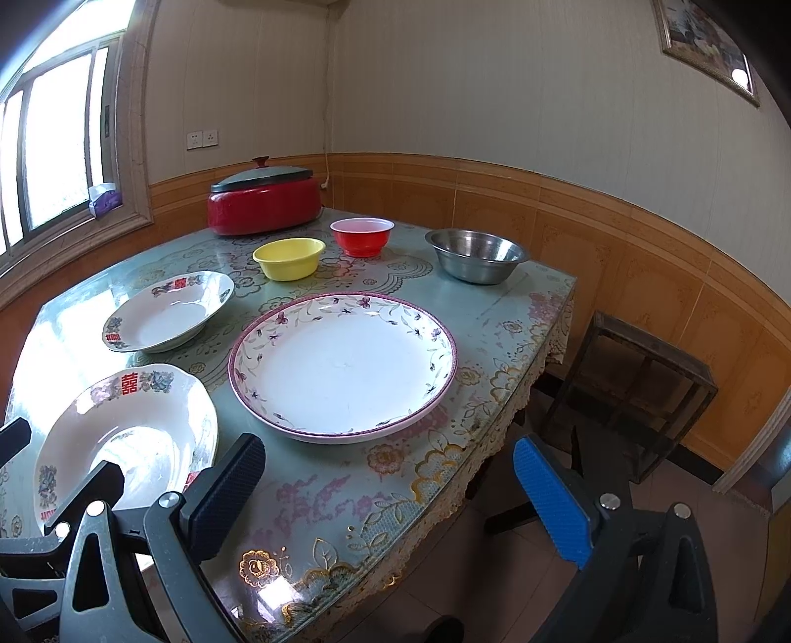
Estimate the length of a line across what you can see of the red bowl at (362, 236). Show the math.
True span ≈ 9.9 cm
Opposite edges: (334, 238), (389, 238)
Span in the image = 389 − 334 = 55 px
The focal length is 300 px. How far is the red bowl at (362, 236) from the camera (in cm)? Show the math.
Distance = focal length × true span ÷ span in the image = 300 × 9.9 ÷ 55 = 54.0 cm
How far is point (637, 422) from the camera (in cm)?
108.1
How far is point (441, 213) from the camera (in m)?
1.406
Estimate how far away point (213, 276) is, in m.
0.381
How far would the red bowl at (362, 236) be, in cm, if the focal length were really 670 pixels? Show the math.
Distance = focal length × true span ÷ span in the image = 670 × 9.9 ÷ 55 = 120.6 cm
